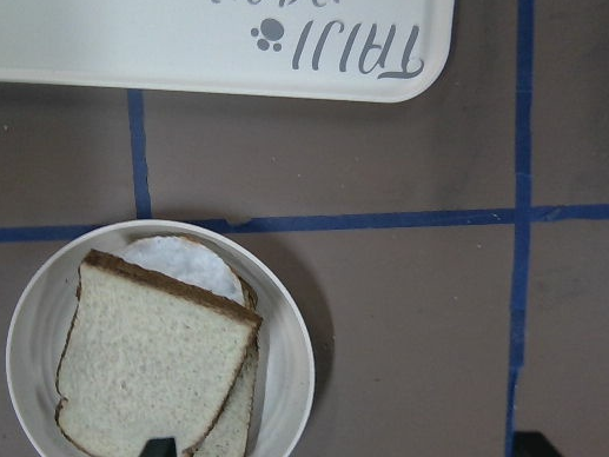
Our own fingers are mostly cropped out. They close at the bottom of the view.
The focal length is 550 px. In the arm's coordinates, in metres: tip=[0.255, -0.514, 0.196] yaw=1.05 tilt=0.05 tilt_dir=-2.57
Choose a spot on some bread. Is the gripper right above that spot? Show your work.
Bread: at (154, 350)
Spot straight below the gripper: (332, 308)
Gap right in the image ~ -0.108 m
Gap up in the image ~ -0.016 m
Image right, in the arm's axes = (cos(yaw), sin(yaw)) = (cos(1.05), sin(1.05)) = (0.498, 0.867)
Image up, in the arm's axes = (-sin(yaw), cos(yaw)) = (-0.867, 0.498)
Move = gap right * image right + gap up * image up = -0.108 * (0.498, 0.867) + (-0.016) * (-0.867, 0.498) = (-0.040, -0.102) m
Target = tip + move = (0.255, -0.514) + (-0.040, -0.102) = (0.215, -0.616) m
Distance to move = sqrt((-0.040)**2 + (-0.102)**2) = 0.110 m
Lined up (within 0.02 m)? 0.110 >= 0.02, so no
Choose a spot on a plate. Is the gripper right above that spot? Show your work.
Plate: at (45, 308)
Spot straight below the gripper: (332, 308)
Gap right in the image ~ -0.187 m
Gap up in the image ~ 0.007 m
Image right, in the arm's axes = (cos(yaw), sin(yaw)) = (cos(1.05), sin(1.05)) = (0.498, 0.867)
Image up, in the arm's axes = (-sin(yaw), cos(yaw)) = (-0.867, 0.498)
Move = gap right * image right + gap up * image up = -0.187 * (0.498, 0.867) + 0.007 * (-0.867, 0.498) = (-0.099, -0.159) m
Target = tip + move = (0.255, -0.514) + (-0.099, -0.159) = (0.156, -0.673) m
Distance to move = sqrt((-0.099)**2 + (-0.159)**2) = 0.187 m
Lined up (within 0.02 m)? 0.187 >= 0.02, so no
